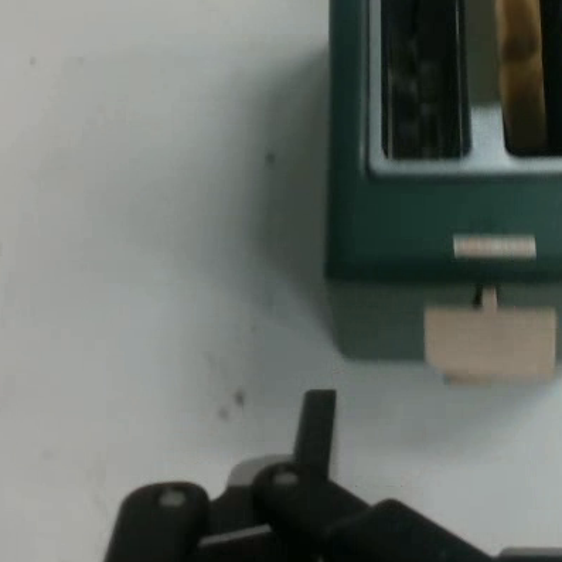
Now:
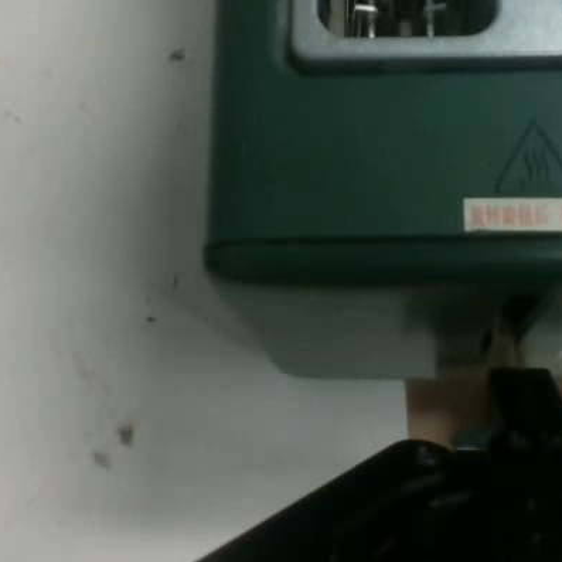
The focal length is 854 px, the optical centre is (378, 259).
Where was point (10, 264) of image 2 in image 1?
[162, 289]
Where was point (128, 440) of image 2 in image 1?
[240, 403]
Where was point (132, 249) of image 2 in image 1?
[242, 280]
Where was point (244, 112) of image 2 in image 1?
[345, 198]
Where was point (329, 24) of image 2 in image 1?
[387, 153]
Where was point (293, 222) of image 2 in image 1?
[370, 251]
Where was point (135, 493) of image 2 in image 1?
[245, 438]
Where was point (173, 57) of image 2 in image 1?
[268, 159]
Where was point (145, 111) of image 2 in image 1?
[249, 189]
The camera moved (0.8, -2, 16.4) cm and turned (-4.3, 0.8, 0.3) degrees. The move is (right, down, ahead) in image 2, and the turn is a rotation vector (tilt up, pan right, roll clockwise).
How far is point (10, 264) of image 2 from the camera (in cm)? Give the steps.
In image 1: (162, 289)
Lens distortion: small
Corrected for the turn = (162, 289) rotated by (4.3, -0.8, -0.3) degrees = (149, 226)
Disparity in x = 149 − 10 = 139 px
Pixels from centre = 149 − 378 = -229 px
Depth = (focal length × move right − pixels from centre × move ahead) / disparity = (854 × 0.8 − (-229) × 16.4) / 139 = (683.2 − (-3755.6)) / 139 = 4438.8 / 139 = 31.9 cm
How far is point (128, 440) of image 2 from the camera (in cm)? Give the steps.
In image 1: (240, 403)
Lens distortion: small
Corrected for the turn = (240, 403) rotated by (4.3, -0.8, -0.3) degrees = (230, 339)
Disparity in x = 230 − 128 = 102 px
Pixels from centre = 230 − 378 = -148 px
Depth = (focal length × move right − pixels from centre × move ahead) / disparity = (854 × 0.8 − (-148) × 16.4) / 102 = (683.2 − (-2427.2)) / 102 = 3110.4 / 102 = 30.5 cm
